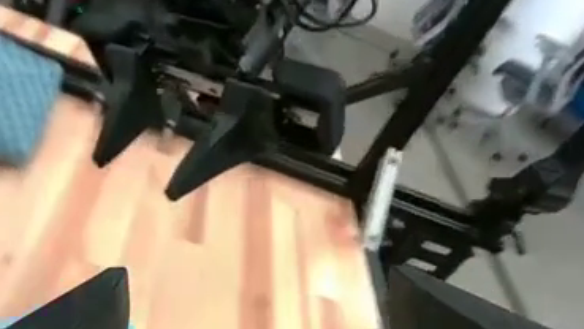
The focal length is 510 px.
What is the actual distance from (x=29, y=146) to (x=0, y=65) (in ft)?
0.368

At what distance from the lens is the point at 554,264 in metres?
3.214

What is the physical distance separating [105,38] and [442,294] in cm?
31.3

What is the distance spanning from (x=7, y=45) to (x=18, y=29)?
0.686ft

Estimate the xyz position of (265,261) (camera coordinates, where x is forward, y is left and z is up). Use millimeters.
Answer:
(624, 34, -120)

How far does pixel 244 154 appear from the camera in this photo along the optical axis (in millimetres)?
326

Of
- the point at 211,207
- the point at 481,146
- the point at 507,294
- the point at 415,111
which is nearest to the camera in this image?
the point at 211,207

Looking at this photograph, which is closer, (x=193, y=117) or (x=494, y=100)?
(x=193, y=117)

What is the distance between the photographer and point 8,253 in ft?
1.486

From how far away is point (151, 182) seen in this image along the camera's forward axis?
0.642 metres

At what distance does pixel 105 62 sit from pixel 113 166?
302 mm

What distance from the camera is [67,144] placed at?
2.037ft

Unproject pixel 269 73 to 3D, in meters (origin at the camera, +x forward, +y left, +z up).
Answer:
(0.325, 0.015, 0.056)

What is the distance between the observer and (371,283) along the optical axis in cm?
69.1

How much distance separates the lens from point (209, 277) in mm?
557

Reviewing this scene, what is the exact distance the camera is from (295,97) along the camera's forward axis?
297 mm

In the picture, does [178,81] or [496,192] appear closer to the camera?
[178,81]

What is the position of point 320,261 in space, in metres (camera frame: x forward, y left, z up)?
(0.677, -0.035, -0.128)

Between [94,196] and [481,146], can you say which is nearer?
[94,196]

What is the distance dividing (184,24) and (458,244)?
0.701m

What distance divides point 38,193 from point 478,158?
404.1cm

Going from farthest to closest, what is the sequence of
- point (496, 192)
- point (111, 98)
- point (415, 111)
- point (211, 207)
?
point (496, 192) > point (415, 111) > point (211, 207) > point (111, 98)

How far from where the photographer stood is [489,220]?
35.39 inches
